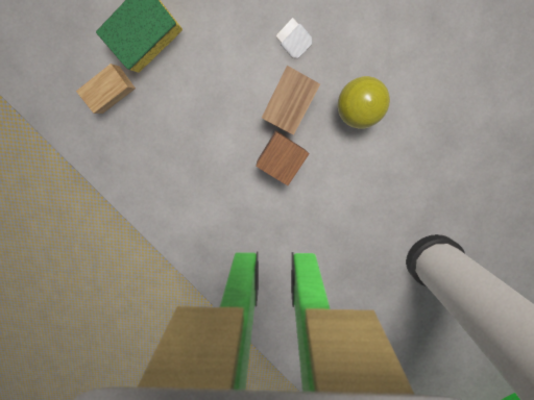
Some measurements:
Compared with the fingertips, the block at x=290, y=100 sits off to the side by 19 mm right.
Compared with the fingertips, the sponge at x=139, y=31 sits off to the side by 173 mm left.
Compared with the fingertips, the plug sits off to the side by 24 mm right.
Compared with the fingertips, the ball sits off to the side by 108 mm right.
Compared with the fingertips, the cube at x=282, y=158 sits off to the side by 9 mm right.
